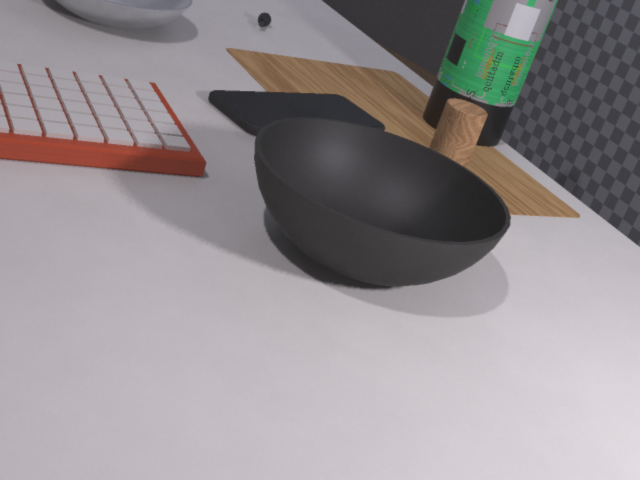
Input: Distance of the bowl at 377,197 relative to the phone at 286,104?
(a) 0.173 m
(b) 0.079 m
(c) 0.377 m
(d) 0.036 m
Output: a
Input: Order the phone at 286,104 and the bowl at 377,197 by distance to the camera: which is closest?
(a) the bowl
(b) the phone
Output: a
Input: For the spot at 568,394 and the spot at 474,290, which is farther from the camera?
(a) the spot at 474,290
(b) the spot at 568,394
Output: a
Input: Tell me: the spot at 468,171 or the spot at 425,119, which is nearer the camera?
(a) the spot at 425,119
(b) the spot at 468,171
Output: b
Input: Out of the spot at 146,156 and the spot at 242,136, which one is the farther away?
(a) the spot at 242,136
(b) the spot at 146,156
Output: a
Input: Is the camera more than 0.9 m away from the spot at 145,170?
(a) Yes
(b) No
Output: b
